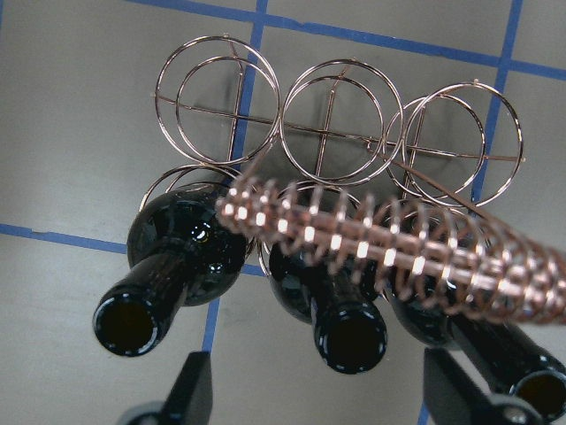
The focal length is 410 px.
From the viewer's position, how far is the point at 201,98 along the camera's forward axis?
1.268 feet

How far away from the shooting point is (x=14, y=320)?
41.5 centimetres

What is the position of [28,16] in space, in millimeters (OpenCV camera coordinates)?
(-241, -179, 376)

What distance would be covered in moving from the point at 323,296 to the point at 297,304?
0.070 meters

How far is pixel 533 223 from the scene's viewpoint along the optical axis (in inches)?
15.87

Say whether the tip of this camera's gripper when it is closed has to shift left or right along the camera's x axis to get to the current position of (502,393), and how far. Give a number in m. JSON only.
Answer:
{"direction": "right", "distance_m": 0.076}

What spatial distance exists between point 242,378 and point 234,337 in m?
0.045

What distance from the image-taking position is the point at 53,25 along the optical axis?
1.237ft

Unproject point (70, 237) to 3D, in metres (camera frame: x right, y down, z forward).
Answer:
(-0.216, 0.028, 0.404)

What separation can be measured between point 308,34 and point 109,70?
189 millimetres

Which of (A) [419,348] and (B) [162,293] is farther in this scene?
(A) [419,348]

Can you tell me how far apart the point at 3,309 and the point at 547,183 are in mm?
559

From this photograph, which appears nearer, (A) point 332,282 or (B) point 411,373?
(A) point 332,282

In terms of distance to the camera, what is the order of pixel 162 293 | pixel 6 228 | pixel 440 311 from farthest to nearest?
pixel 6 228 > pixel 440 311 > pixel 162 293

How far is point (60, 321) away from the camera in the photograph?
41.6 cm

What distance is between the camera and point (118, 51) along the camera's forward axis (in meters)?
0.381

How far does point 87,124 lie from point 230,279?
24.9 centimetres

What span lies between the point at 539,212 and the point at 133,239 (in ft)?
1.229

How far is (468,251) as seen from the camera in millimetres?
83

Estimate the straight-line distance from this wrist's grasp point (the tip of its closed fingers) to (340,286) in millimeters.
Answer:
34

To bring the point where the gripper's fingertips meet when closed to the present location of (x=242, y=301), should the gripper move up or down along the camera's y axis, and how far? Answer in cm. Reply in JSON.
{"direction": "down", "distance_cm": 3.3}

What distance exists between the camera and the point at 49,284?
1.346 feet

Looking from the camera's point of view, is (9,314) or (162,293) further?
(9,314)

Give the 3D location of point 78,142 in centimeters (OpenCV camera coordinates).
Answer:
(-20.2, -6.4, 39.2)

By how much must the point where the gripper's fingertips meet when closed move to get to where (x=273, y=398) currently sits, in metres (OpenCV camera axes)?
(-0.026, 0.138, 0.267)

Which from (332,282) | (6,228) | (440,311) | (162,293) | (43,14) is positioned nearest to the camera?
(162,293)

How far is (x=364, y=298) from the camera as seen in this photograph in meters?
0.163
